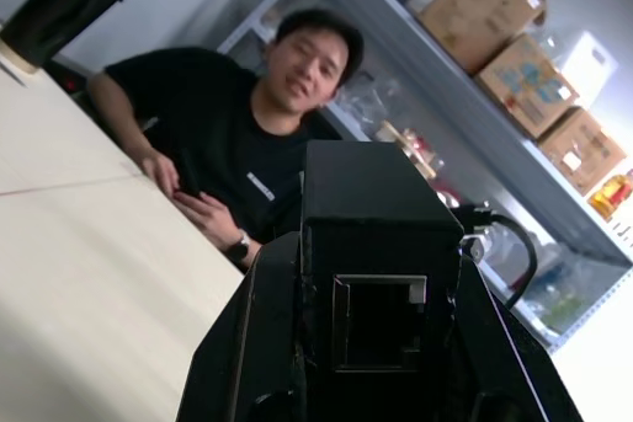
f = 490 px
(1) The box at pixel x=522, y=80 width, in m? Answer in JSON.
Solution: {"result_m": 0.25}
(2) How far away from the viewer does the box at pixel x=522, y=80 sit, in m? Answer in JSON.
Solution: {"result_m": 1.37}
